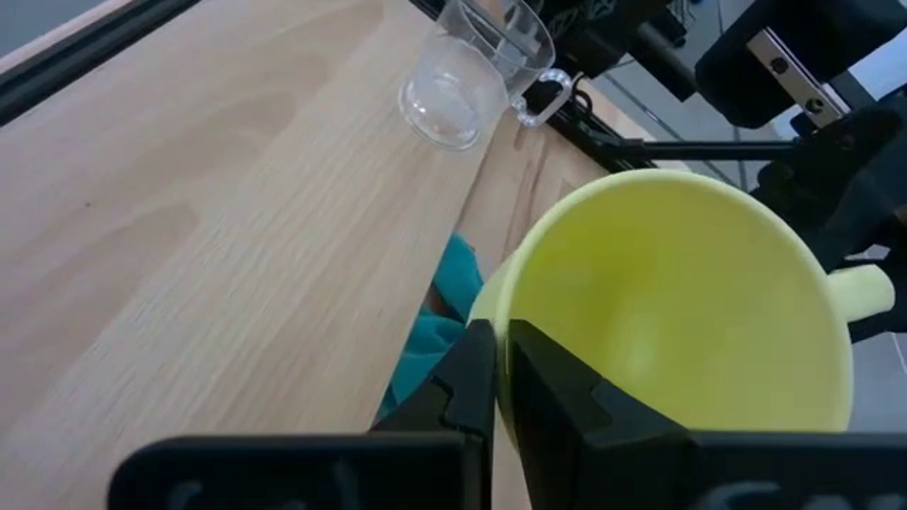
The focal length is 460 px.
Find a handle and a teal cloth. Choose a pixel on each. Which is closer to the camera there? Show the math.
Handle: pixel (860, 284), depth ≈ 15.6 cm
Teal cloth: pixel (435, 333), depth ≈ 38.1 cm
Comparison: 15.6 < 38.1
Closer: handle
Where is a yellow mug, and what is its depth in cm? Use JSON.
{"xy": [662, 275], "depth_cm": 14.2}
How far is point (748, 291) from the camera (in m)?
0.126
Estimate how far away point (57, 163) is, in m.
0.191
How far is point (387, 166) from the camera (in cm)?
28.7
